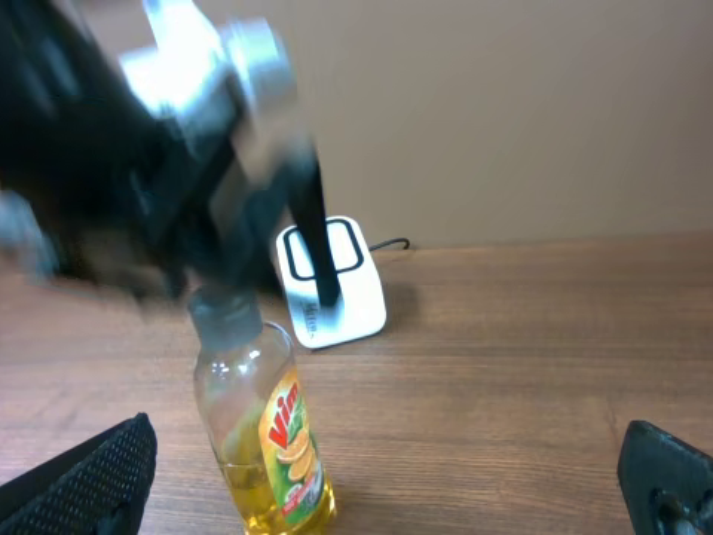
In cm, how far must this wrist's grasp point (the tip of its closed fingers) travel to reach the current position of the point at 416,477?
24.4

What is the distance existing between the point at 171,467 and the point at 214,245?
0.263 meters

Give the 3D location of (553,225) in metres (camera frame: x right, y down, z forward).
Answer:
(0.247, -0.053, 0.587)

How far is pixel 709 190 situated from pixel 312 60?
48.4 centimetres

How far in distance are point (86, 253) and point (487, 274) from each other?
1.469 ft

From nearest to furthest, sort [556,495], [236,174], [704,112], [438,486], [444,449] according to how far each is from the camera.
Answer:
[236,174] < [556,495] < [438,486] < [444,449] < [704,112]

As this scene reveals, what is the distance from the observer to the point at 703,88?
0.482 meters

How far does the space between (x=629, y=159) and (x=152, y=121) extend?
20.95 inches

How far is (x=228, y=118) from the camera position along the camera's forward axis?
171mm

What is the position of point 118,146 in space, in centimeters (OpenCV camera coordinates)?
(-7.7, -3.9, 16.0)

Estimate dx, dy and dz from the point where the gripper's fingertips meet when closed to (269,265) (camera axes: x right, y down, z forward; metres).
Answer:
(-0.036, -0.035, 0.079)

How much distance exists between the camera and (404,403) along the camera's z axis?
37.8 centimetres

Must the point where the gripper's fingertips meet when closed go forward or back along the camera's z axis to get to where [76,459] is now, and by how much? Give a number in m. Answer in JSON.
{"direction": "back", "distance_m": 0.019}

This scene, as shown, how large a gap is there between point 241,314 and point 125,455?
142 millimetres

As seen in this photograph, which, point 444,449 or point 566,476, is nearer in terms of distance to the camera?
point 566,476

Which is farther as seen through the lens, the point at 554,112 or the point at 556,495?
the point at 554,112

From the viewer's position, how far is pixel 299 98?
585 mm

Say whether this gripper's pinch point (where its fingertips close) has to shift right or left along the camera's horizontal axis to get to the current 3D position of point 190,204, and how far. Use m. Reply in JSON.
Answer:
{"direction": "left", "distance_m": 0.060}

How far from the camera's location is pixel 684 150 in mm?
515

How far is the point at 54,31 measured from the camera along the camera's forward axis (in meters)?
0.146

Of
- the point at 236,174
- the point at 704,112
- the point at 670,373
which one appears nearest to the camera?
the point at 236,174

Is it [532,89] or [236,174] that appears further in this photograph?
[532,89]

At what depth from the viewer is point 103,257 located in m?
0.166

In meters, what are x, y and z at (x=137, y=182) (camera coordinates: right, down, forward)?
(-0.072, -0.028, 0.163)

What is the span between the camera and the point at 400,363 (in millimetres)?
424

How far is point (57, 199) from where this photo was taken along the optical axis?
0.523 feet

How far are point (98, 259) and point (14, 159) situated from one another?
0.038 meters
